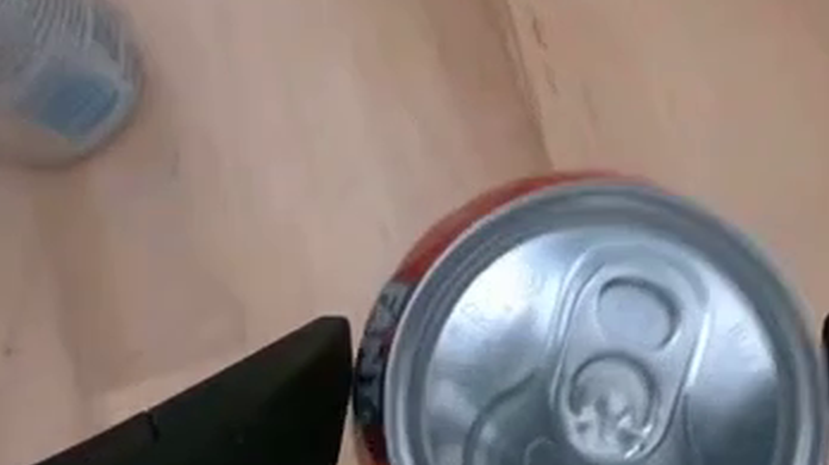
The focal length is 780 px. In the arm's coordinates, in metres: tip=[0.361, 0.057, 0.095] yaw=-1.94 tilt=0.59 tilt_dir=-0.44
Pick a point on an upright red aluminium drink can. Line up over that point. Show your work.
Upright red aluminium drink can: pixel (596, 401)
Spot straight below the gripper: (598, 340)
Error right in the picture ≈ -0.003 m
Error up in the picture ≈ -0.009 m
Picture right, in the arm's axes = (cos(yaw), sin(yaw)) = (cos(-1.94), sin(-1.94)) = (-0.361, -0.933)
Picture up, in the arm's axes = (-sin(yaw), cos(yaw)) = (0.933, -0.361)
Move = error right × picture right + error up × picture up = -0.003 × (-0.361, -0.933) + (-0.009) × (0.933, -0.361) = (-0.007, 0.006) m
New position = tip + move = (0.361, 0.057) + (-0.007, 0.006) = (0.354, 0.063) m
Distance to move = √((-0.007)² + 0.006²) = 0.009 m
Already lined up (within 0.02 m)? 0.009 < 0.02, so yes
